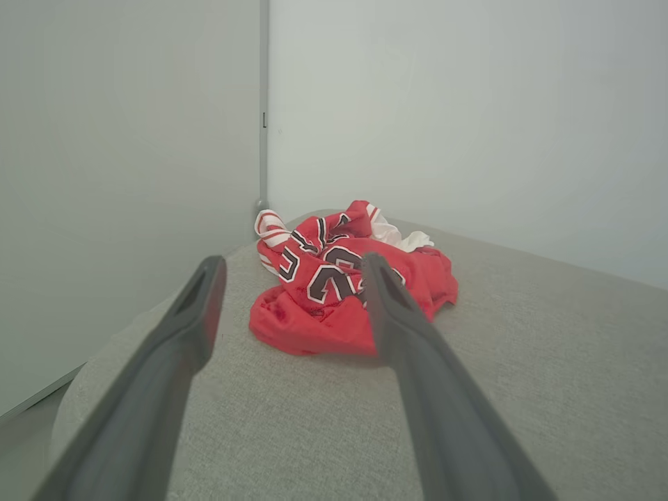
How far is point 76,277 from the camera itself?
53.3 centimetres

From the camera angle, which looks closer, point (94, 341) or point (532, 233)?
point (94, 341)

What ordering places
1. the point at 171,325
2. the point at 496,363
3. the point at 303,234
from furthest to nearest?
the point at 303,234 → the point at 496,363 → the point at 171,325

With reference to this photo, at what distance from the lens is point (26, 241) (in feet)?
1.473

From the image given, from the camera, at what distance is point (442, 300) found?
350 mm

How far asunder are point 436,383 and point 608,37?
0.729 m

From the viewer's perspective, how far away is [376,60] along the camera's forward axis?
0.692 meters

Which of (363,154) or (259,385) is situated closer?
(259,385)

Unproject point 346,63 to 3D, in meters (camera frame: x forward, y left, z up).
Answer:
(0.718, -0.025, 0.402)

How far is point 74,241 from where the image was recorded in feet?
1.683

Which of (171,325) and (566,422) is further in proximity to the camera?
(566,422)

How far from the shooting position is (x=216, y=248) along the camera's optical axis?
2.694ft

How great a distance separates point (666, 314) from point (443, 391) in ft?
1.602

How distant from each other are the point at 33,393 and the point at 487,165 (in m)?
0.912

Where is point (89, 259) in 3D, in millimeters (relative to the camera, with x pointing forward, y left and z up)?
(545, 417, -16)

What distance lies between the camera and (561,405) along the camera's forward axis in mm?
270

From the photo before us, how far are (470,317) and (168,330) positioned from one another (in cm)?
33.1

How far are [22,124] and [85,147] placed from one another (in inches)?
3.49

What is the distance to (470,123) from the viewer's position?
0.667 meters

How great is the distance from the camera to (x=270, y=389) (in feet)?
0.885

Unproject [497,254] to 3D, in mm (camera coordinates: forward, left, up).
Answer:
(494, -228, -5)

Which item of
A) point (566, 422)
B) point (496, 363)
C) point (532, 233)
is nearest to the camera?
point (566, 422)

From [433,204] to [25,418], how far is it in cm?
87.3
